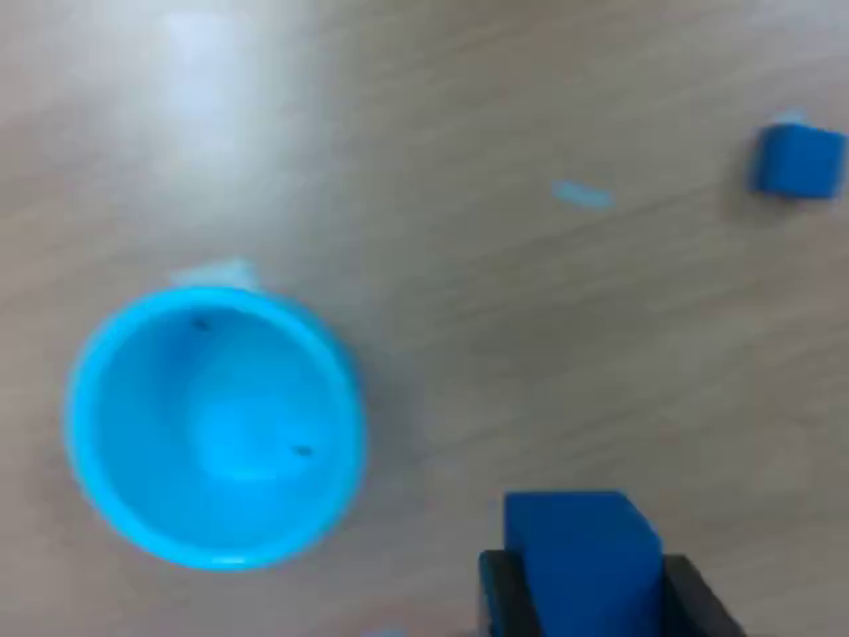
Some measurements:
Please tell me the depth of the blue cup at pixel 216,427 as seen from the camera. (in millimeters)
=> 348 millimeters or so.
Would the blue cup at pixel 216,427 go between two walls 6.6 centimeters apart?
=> no
